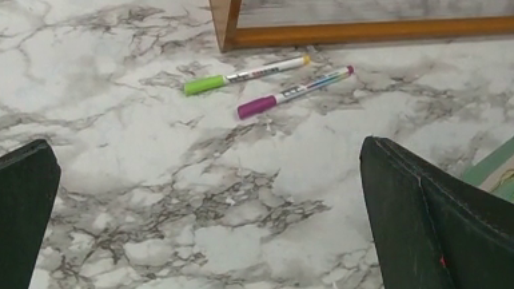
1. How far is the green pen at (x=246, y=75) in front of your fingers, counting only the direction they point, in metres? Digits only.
0.27
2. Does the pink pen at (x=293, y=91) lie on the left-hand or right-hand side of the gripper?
right
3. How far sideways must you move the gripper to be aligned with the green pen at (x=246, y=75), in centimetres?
2 right
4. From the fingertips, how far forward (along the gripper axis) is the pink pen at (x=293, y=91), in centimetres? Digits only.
26
